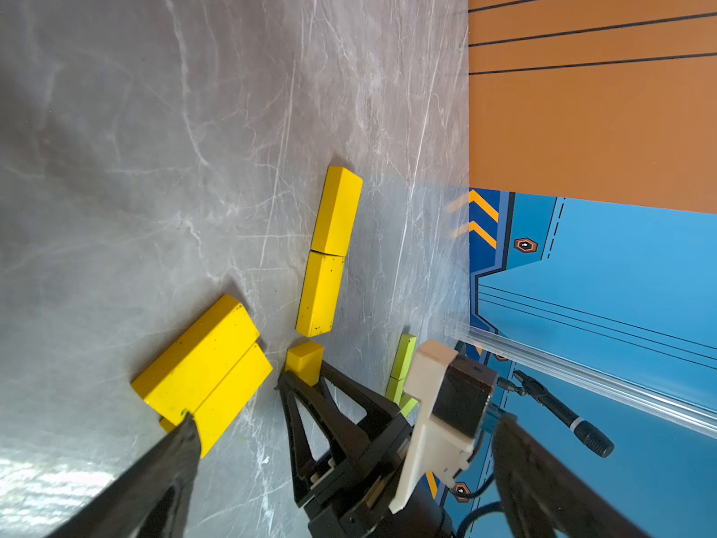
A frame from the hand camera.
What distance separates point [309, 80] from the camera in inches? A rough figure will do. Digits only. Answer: 7
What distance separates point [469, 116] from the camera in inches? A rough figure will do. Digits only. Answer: 19
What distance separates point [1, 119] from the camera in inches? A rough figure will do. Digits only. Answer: 3
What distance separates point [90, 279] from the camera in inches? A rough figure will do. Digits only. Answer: 5
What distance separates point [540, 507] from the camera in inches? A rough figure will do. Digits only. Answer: 3
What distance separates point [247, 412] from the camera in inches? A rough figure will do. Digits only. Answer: 8
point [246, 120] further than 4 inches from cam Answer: yes
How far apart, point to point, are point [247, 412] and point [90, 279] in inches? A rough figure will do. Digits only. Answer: 5
